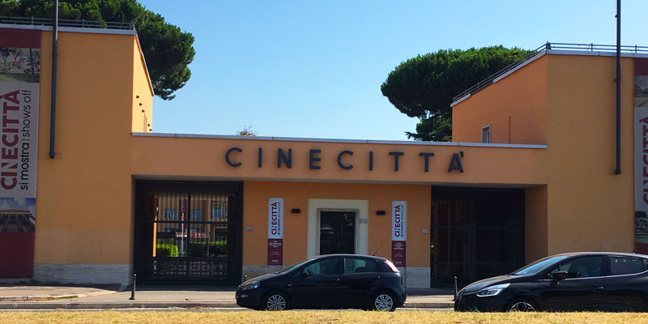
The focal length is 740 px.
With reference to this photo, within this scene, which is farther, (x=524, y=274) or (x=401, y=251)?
(x=401, y=251)

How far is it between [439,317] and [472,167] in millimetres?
12073

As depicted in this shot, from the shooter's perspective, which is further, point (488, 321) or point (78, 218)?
point (78, 218)

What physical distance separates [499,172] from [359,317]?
12655 millimetres

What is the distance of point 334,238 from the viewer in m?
24.1

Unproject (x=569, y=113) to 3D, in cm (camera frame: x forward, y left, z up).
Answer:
(2334, -772, 151)

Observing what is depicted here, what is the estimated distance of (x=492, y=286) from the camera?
1387cm

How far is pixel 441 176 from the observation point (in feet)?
75.6

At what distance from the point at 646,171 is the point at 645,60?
11.5 feet

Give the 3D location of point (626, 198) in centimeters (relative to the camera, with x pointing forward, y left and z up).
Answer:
(2327, -947, -115)

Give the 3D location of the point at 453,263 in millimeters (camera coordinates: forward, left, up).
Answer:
(24922, -4334, -3410)

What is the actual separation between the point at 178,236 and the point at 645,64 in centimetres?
1578

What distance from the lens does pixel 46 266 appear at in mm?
21656

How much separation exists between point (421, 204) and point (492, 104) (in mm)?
6340

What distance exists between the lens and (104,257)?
21984 mm

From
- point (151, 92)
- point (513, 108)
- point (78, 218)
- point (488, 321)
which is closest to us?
point (488, 321)

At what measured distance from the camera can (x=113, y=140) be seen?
22062 millimetres

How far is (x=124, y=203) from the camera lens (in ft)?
72.3

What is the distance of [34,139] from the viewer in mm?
21688

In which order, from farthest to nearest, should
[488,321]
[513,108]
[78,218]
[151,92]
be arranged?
1. [151,92]
2. [513,108]
3. [78,218]
4. [488,321]

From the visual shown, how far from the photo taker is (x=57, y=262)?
21.7 metres

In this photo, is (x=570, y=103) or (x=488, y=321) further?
(x=570, y=103)

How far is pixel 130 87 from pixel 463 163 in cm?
1042
